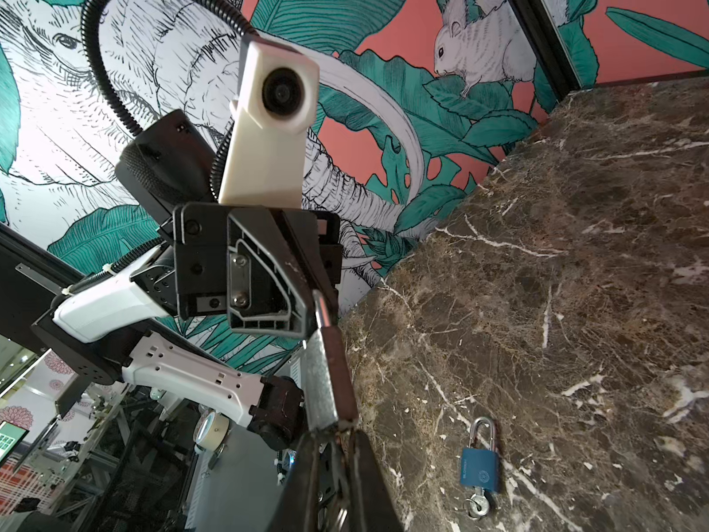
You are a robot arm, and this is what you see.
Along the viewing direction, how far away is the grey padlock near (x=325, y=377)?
9.3 cm.

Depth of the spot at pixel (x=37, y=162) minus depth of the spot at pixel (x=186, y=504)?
-16.0 cm.

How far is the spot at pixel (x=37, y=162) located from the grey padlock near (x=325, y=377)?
79.0 cm.

